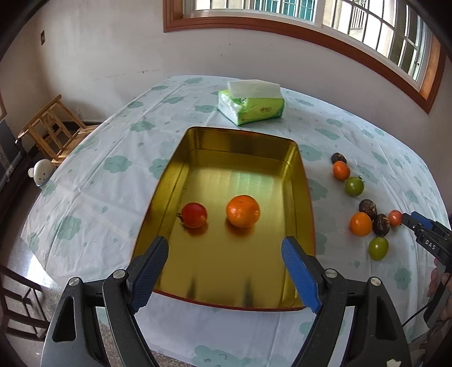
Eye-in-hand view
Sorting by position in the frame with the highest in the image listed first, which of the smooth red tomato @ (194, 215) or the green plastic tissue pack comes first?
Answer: the green plastic tissue pack
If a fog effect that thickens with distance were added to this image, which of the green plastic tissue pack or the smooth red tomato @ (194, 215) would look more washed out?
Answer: the green plastic tissue pack
